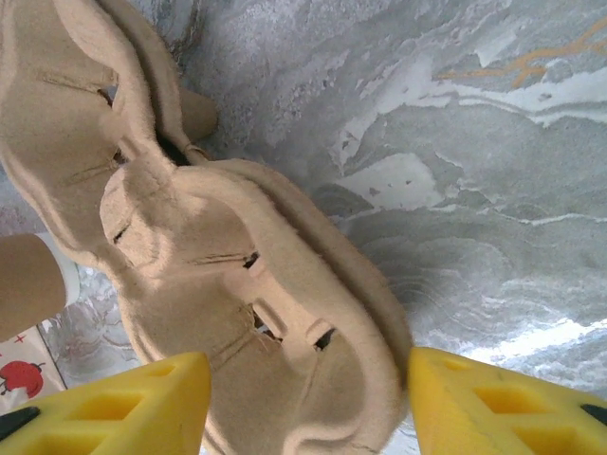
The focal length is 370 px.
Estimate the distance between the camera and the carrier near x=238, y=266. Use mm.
161
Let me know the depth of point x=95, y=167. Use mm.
180
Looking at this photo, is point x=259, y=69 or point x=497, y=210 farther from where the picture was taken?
point x=259, y=69
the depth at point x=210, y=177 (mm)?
105
